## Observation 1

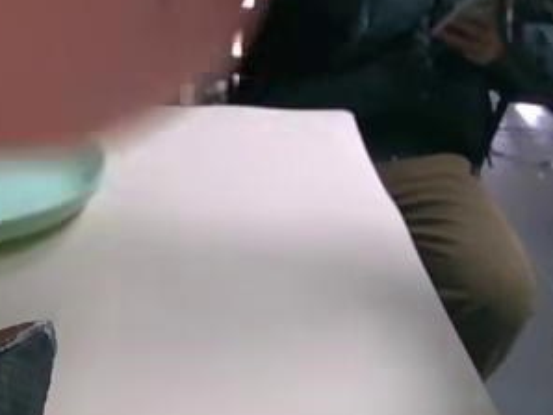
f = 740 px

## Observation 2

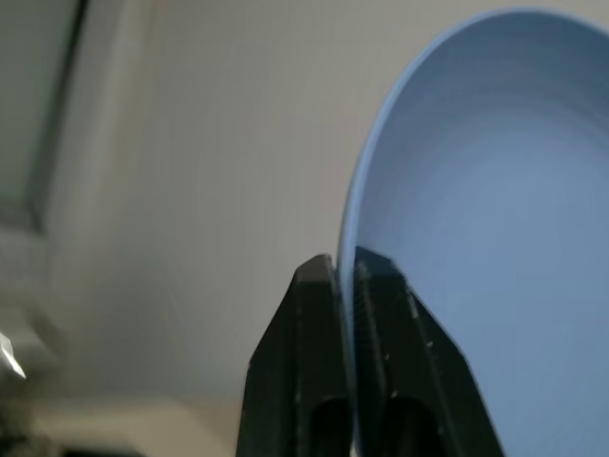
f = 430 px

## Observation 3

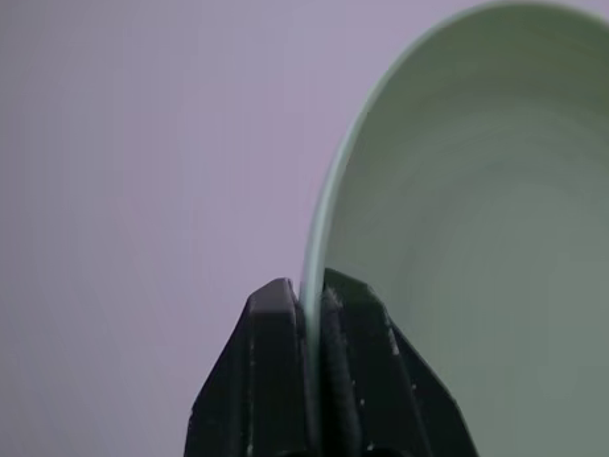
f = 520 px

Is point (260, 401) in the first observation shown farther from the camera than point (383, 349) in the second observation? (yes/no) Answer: Yes.
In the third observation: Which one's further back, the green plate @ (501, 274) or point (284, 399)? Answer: The green plate @ (501, 274).
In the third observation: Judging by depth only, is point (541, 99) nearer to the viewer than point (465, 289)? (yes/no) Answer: No.
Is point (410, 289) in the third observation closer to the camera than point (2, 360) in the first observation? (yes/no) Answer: No.
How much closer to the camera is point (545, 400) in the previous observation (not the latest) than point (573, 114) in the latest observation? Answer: 3 centimetres.
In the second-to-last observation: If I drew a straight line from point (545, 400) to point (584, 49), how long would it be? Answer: Approximately 11 centimetres.
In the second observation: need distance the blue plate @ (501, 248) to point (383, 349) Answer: Approximately 9 centimetres.
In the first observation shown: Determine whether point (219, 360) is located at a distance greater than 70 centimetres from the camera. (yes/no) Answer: No.
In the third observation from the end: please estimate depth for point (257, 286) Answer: Approximately 42 centimetres.
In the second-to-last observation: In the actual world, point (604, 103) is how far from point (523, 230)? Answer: Approximately 6 centimetres.
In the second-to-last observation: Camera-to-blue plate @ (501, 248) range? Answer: Approximately 14 centimetres.
